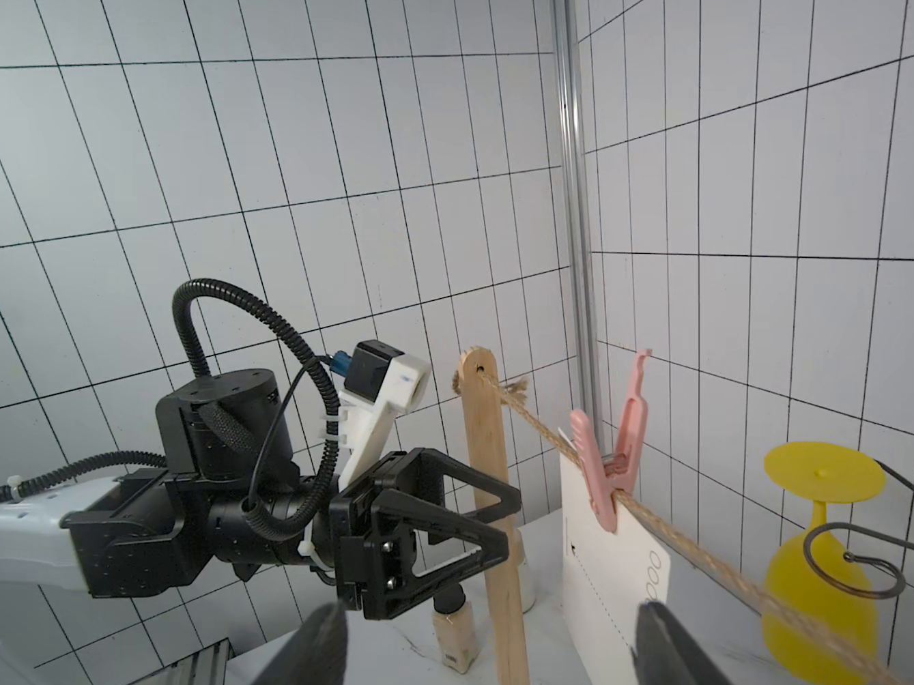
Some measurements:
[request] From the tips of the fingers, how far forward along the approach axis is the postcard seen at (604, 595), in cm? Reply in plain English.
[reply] Moving straight along its axis, the tool tip reaches the level of the postcard seen at (604, 595) after 10.6 centimetres.
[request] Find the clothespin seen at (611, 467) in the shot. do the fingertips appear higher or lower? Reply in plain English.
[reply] The fingertips are lower in the shot.
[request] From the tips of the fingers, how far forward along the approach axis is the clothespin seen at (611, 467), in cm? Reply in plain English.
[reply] Moving straight along its axis, the tool tip reaches the level of the clothespin seen at (611, 467) after 10.2 centimetres.
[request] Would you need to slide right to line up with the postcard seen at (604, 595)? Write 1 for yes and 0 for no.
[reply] 1
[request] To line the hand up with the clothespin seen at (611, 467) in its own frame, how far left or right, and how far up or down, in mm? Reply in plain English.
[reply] To center the clothespin seen at (611, 467) on the tool axis, the gripper moves 53 millimetres to the right and 42 millimetres down.
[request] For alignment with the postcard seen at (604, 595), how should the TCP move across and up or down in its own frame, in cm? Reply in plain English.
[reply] The sideways and vertical offset from the gripper's axis to the postcard seen at (604, 595) is 6.0 centimetres to the right and 12.5 centimetres down.
